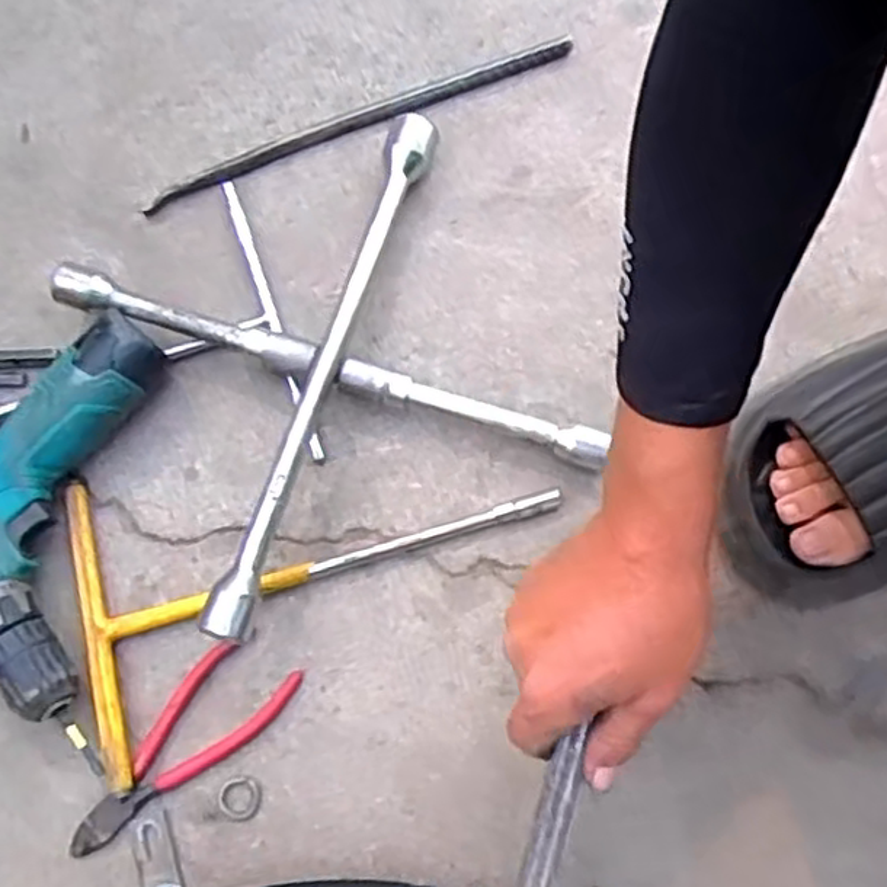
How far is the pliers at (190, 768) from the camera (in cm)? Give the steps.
Edge pixels: (69, 847), (303, 678)
Physical span across the line of sight ≈ 15.9 cm
Span in pixels = √((303 − 69)² + (847 − 678)²) = 289 px
Focal length ≈ 930 px
Depth = focal length × physical span ÷ span in pixels = 930 × 15.9 ÷ 289 = 51.2 cm
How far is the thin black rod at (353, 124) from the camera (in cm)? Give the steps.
Edge pixels: (142, 209), (571, 44)
Physical span across the line of sight ≈ 30.1 cm
Span in pixels = √((571 − 142)² + (209 − 44)²) = 460 px
Depth = focal length × physical span ÷ span in pixels = 930 × 30.1 ÷ 460 = 60.9 cm
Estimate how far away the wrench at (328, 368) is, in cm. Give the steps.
Edge pixels: (201, 617), (609, 435)
Physical span across the line of sight ≈ 26.3 cm
Span in pixels = √((609 − 201)² + (617 − 435)²) = 447 px
Depth = focal length × physical span ÷ span in pixels = 930 × 26.3 ÷ 447 = 54.7 cm
